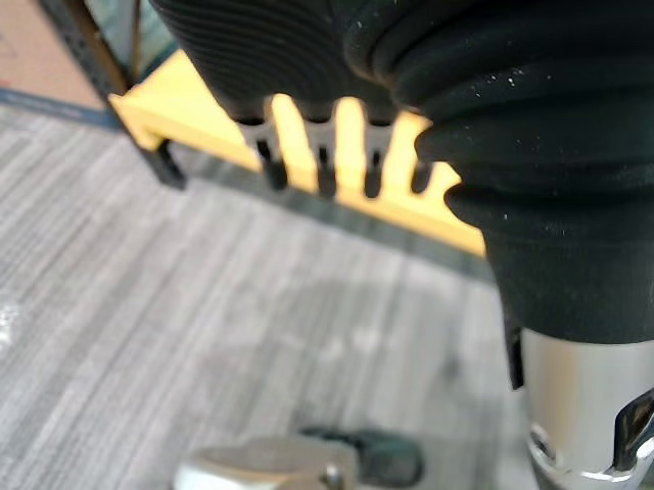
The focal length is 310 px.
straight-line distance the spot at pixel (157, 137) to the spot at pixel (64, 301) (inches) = 11.3
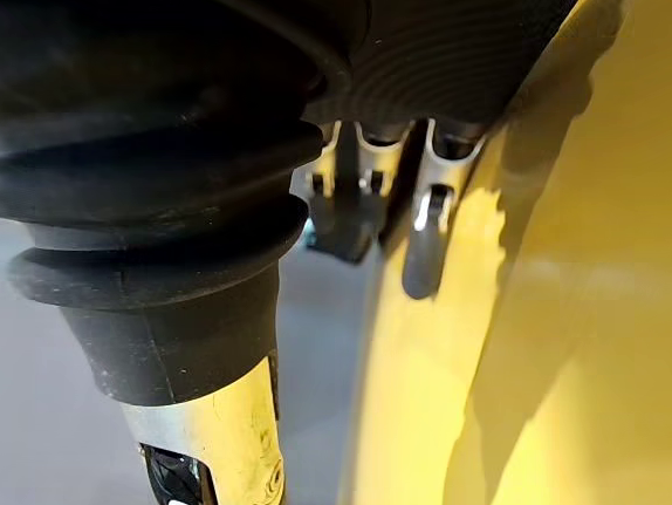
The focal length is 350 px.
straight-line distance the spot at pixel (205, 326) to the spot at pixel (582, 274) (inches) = 2.3
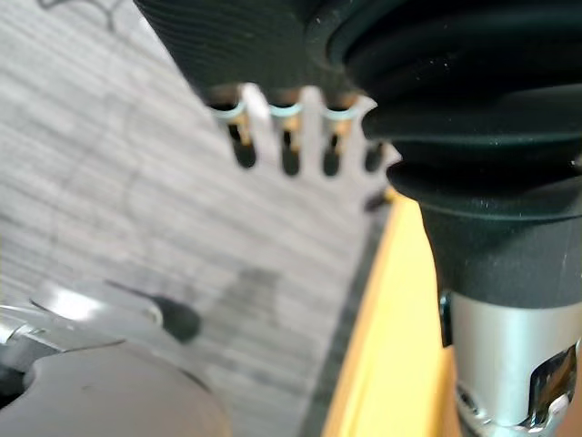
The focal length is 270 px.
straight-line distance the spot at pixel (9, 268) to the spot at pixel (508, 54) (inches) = 24.8
